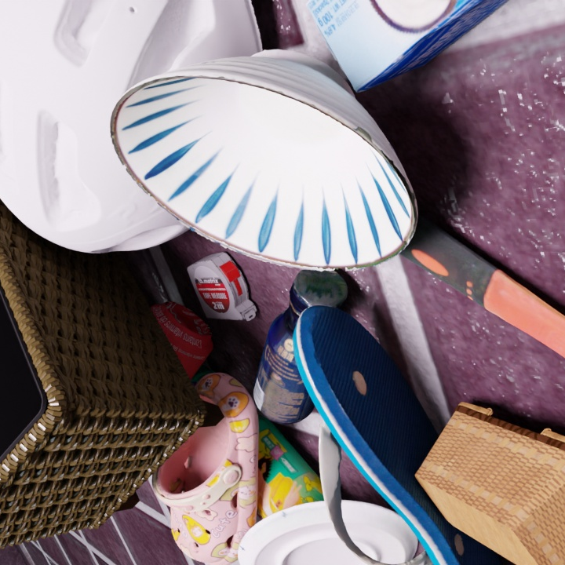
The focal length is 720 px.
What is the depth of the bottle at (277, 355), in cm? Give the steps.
Edge pixels: (322, 270), (274, 422)
True span ≈ 12.5 cm
Span in pixels = √((322 − 274)² + (422 − 270)²) = 159 px
Distance = focal length × true span ÷ span in pixels = 720 × 12.5 ÷ 159 = 56.6 cm
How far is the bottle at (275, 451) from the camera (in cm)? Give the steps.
Edge pixels: (203, 366), (273, 513)
True span ≈ 16.0 cm
Span in pixels = √((273 − 203)² + (513 − 366)²) = 163 px
Distance = focal length × true span ÷ span in pixels = 720 × 16.0 ÷ 163 = 70.7 cm
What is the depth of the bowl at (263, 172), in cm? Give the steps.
Edge pixels: (120, 159), (399, 161)
True span ≈ 16.0 cm
Span in pixels = √((399 − 120)² + (161 − 159)²) = 279 px
Distance = focal length × true span ÷ span in pixels = 720 × 16.0 ÷ 279 = 41.3 cm
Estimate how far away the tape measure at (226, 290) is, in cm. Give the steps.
Edge pixels: (215, 253), (241, 320)
True span ≈ 6.5 cm
Span in pixels = √((241 − 215)² + (320 − 253)²) = 72 px
Distance = focal length × true span ÷ span in pixels = 720 × 6.5 ÷ 72 = 65.0 cm
